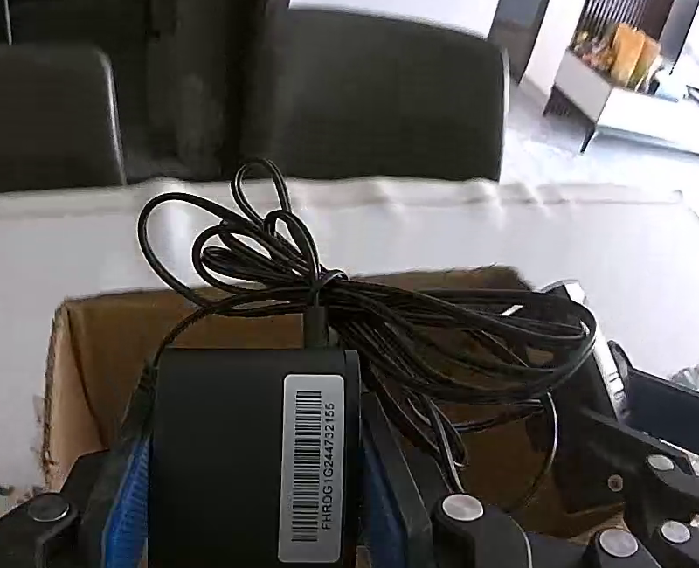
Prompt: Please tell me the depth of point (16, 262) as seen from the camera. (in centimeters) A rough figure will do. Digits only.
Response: 40

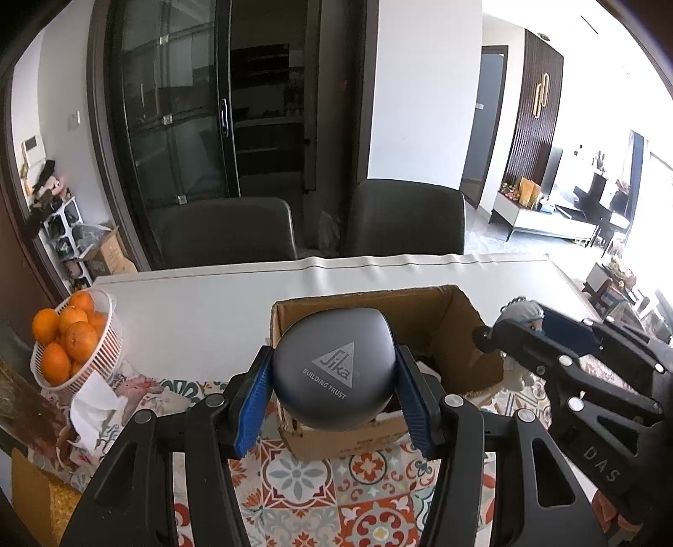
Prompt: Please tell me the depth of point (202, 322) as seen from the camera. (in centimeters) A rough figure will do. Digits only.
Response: 45

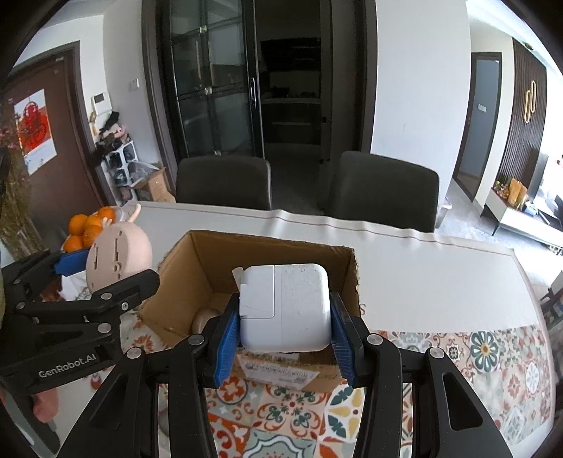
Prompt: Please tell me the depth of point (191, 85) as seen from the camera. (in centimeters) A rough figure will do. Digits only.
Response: 117

